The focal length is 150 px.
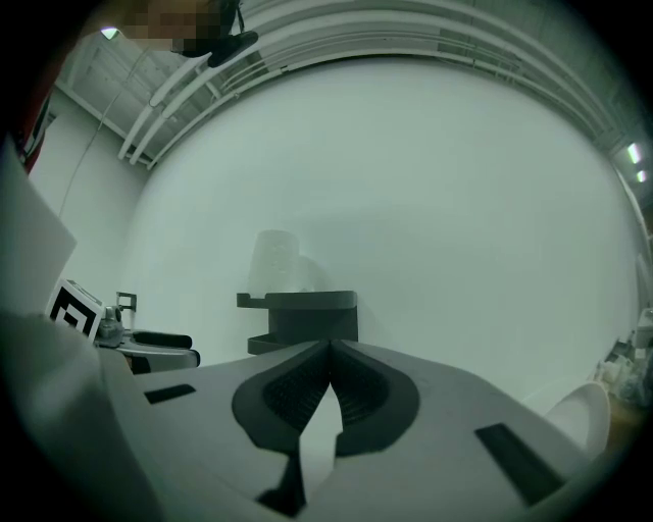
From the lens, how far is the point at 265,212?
0.34 m

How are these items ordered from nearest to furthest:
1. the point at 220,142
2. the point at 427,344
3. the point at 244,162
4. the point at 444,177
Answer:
1. the point at 427,344
2. the point at 444,177
3. the point at 244,162
4. the point at 220,142

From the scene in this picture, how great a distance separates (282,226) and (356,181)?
0.594ft

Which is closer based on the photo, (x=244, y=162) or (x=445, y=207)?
(x=445, y=207)

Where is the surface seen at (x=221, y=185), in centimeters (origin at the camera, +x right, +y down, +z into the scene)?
(-34.0, -24.2, 40.4)

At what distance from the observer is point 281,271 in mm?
221

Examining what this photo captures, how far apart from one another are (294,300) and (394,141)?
40.1 cm

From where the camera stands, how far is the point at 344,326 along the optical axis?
9.98 inches

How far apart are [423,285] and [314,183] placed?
29.7 centimetres

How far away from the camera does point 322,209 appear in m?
0.30

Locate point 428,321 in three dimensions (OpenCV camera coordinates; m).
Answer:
(0.166, 0.102, 0.222)

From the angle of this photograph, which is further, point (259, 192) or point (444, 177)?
point (259, 192)

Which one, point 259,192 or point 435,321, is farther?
point 259,192

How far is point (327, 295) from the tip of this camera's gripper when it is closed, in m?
0.07

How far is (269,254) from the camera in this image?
21.9cm

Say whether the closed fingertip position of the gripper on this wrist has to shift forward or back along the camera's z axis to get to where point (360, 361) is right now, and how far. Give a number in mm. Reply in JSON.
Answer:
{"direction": "back", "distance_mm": 36}

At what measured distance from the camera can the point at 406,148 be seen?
28.3 centimetres

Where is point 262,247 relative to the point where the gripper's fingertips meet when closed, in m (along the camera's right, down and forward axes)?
(-0.093, -0.074, 0.116)

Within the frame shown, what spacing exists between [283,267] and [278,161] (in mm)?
314

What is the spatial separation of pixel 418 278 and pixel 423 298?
34 millimetres

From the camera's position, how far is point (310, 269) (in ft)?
0.93

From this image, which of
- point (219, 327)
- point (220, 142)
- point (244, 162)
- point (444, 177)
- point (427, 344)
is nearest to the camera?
point (427, 344)

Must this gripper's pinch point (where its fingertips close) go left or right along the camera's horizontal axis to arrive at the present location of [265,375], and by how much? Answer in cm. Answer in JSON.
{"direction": "left", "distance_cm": 2.1}

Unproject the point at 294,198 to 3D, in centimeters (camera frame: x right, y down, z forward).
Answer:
(-7.6, -13.8, 32.1)

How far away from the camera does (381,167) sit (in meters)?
0.29

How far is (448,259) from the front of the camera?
9.01 inches

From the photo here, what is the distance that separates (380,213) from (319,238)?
12.2cm
